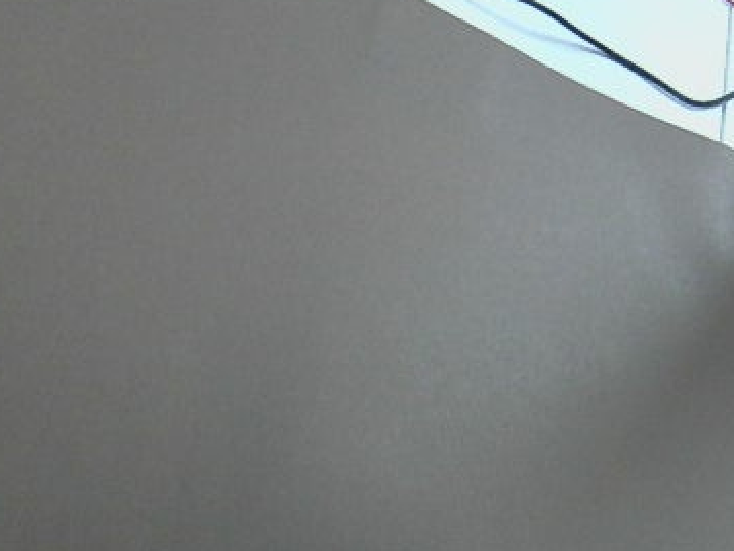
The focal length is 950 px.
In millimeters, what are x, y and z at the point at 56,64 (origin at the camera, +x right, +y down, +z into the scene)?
(-78, -53, 254)

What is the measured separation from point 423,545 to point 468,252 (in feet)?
0.29

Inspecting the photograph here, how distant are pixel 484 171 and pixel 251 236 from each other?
0.08 meters

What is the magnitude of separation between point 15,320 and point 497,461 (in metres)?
0.12

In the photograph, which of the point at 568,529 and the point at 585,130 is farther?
the point at 585,130

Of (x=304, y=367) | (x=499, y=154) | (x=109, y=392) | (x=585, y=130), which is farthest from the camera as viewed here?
(x=585, y=130)

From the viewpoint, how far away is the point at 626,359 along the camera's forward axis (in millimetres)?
273

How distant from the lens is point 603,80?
500 millimetres

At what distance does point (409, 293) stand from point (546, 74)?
107mm

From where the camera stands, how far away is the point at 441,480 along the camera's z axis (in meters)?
0.23

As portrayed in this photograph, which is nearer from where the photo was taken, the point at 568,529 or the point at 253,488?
the point at 253,488

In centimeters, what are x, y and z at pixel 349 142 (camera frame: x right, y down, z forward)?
(-0.5, -3.8, 27.7)

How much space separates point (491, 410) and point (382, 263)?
1.95 inches

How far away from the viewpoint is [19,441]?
7.96 inches

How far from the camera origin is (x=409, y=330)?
0.25 m

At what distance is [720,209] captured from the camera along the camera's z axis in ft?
1.05

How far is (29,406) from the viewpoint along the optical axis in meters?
0.21

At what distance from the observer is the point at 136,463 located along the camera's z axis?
20.8 centimetres

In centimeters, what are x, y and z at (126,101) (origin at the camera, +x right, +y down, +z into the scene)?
(-6.2, -4.4, 25.6)

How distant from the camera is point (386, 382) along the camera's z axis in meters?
0.24

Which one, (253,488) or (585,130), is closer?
(253,488)

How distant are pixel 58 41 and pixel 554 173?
14.7 cm

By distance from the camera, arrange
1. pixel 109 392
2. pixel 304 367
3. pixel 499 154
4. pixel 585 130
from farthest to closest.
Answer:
pixel 585 130
pixel 499 154
pixel 304 367
pixel 109 392
